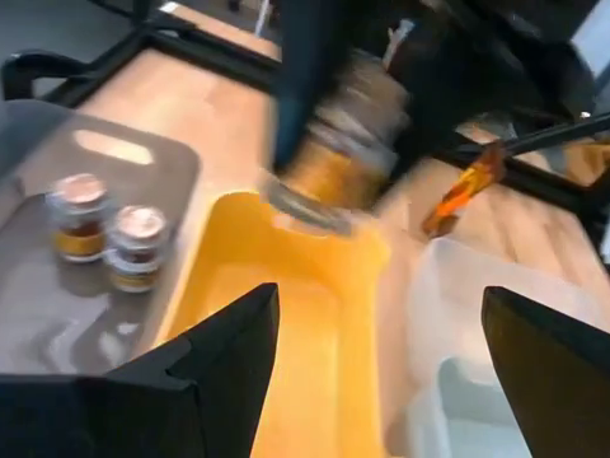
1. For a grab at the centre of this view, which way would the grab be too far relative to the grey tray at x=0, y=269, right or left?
right
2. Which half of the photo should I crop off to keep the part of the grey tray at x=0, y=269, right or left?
right
